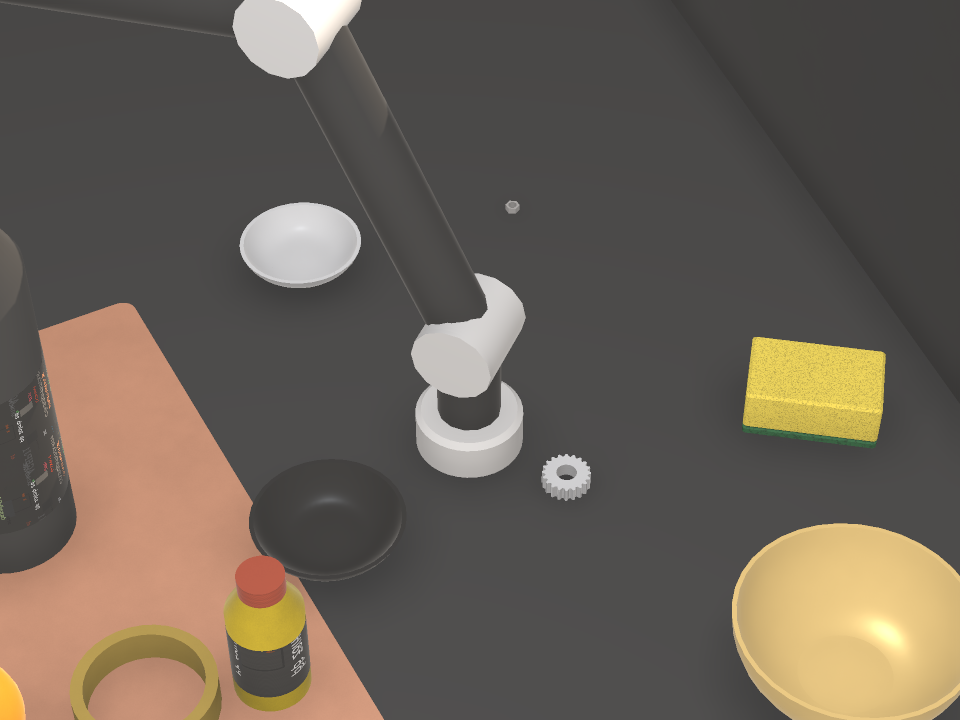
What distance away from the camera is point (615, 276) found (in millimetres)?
1579

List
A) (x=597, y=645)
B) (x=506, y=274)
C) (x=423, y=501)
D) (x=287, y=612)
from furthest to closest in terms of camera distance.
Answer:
1. (x=506, y=274)
2. (x=423, y=501)
3. (x=597, y=645)
4. (x=287, y=612)

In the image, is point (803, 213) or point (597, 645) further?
point (803, 213)

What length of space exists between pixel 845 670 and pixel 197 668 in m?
0.410

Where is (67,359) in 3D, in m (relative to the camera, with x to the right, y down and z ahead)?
(-0.302, 0.000, 1.516)

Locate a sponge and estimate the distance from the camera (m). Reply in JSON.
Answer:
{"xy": [814, 392], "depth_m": 1.438}

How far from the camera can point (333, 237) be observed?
1599 millimetres

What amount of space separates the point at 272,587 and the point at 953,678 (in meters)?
0.422

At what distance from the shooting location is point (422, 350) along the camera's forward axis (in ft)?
4.477

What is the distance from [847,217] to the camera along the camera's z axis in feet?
5.215

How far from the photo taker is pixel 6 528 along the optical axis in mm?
1343

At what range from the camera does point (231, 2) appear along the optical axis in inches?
49.04

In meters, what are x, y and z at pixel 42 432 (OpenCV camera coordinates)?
(-0.278, 0.046, 1.314)

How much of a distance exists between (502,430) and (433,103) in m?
0.411

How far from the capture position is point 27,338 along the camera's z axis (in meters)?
1.263

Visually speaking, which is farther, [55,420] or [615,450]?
[615,450]

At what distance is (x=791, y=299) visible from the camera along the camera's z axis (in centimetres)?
156.1

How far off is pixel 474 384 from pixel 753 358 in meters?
0.219
